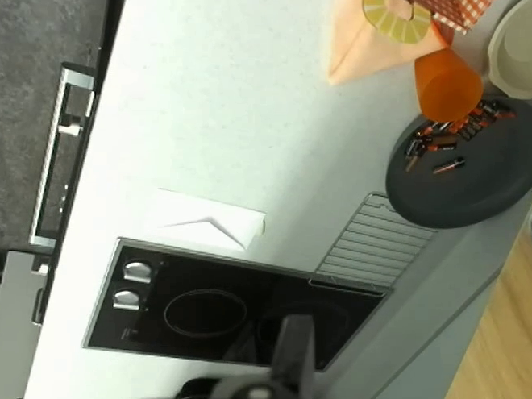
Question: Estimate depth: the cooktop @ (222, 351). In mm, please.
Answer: I'd estimate 1204 millimeters.

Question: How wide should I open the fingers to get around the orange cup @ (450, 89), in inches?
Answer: The orange cup @ (450, 89): about 3.2 inches.

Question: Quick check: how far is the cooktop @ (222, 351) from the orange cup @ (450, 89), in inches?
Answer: The distance is about 28.7 inches.

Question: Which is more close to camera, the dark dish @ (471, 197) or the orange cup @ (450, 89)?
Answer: the orange cup

